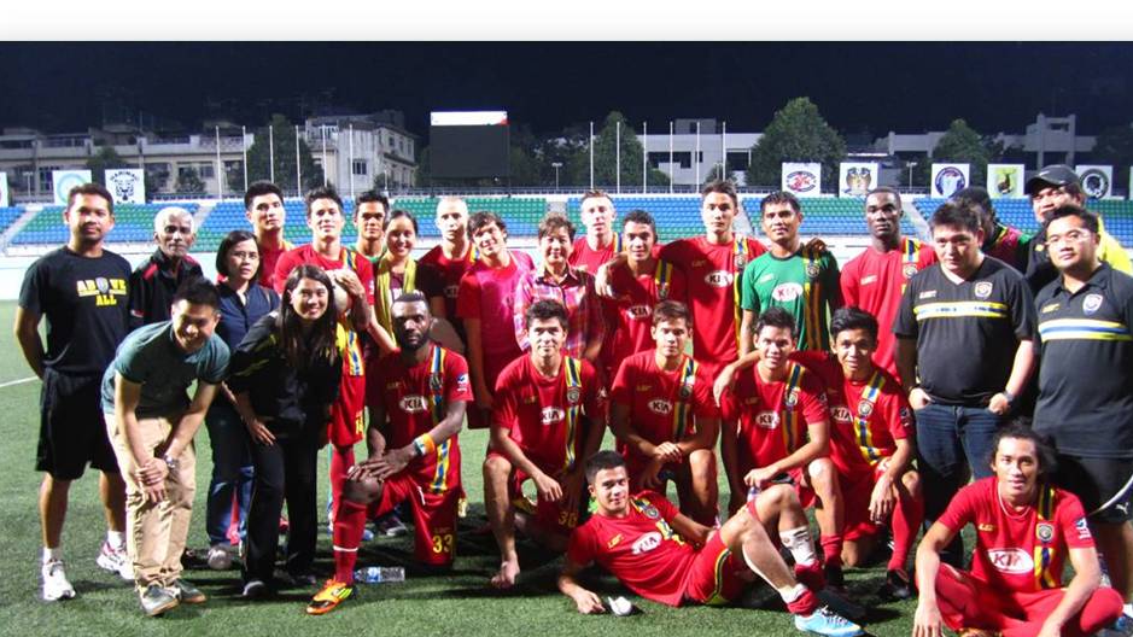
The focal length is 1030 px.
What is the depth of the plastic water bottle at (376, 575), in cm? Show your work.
Opposite edges: (354, 575), (405, 575)
Real span ≈ 18.6 cm
Apparent span = 405 − 354 = 51 px
Depth = focal length × real span ÷ apparent span = 1030 × 18.6 ÷ 51 = 375.6 cm
